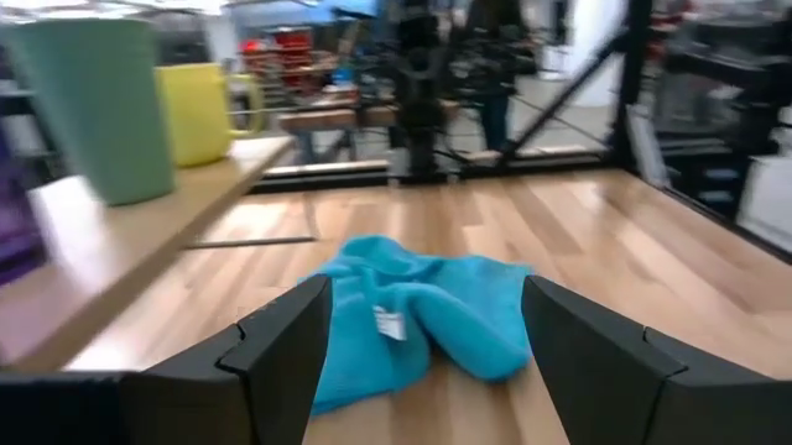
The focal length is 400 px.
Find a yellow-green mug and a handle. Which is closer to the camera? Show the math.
Yellow-green mug: at (193, 92), depth ≈ 36.6 cm
Handle: at (256, 98), depth ≈ 40.4 cm
Depths: 36.6 < 40.4
Closer to the camera: yellow-green mug
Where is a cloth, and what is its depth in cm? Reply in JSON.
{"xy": [441, 309], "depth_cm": 30.4}
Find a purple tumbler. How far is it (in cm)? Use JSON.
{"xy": [22, 252], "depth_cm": 20.4}
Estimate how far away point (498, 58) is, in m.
0.522
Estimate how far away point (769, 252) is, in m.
0.434
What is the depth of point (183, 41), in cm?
490.3
